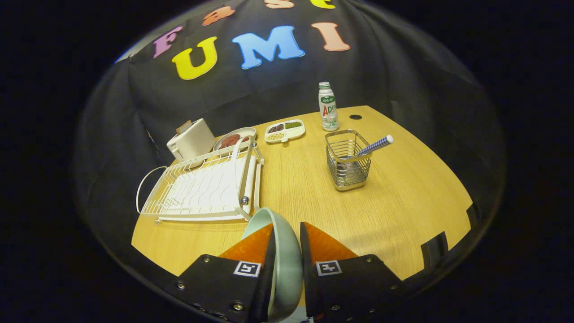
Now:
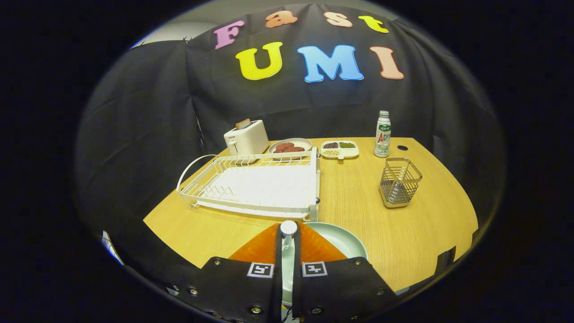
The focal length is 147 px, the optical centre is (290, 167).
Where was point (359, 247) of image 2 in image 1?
hidden
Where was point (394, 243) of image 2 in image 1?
[354, 234]
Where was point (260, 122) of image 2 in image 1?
[200, 121]
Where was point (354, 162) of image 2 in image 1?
[301, 142]
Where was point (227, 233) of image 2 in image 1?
[187, 242]
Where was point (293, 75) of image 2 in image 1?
[229, 65]
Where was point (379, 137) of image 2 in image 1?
[323, 110]
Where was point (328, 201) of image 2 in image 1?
[271, 193]
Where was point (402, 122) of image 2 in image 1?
[353, 91]
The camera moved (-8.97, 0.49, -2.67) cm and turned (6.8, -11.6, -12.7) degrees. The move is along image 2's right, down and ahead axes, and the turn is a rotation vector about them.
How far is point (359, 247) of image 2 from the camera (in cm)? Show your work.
Same point in image 1: hidden, so can't triangulate
Depth: about 19.0 cm
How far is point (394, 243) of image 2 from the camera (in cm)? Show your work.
Same point in image 1: (354, 234)
Lens distortion: too large to triangulate
Depth: about 18.6 cm
